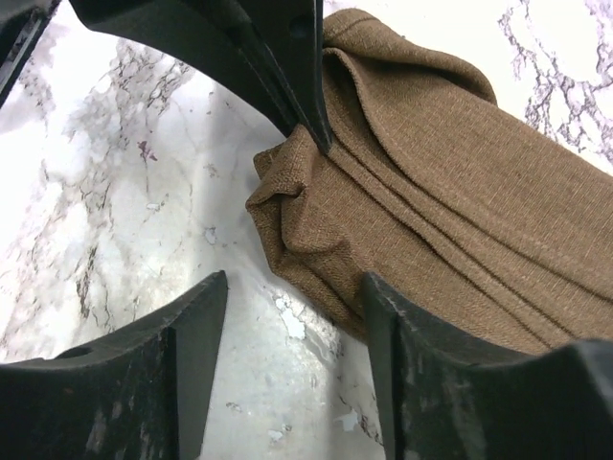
Measured at the fingertips, my distance to the brown napkin at 437,194 is 8 cm.
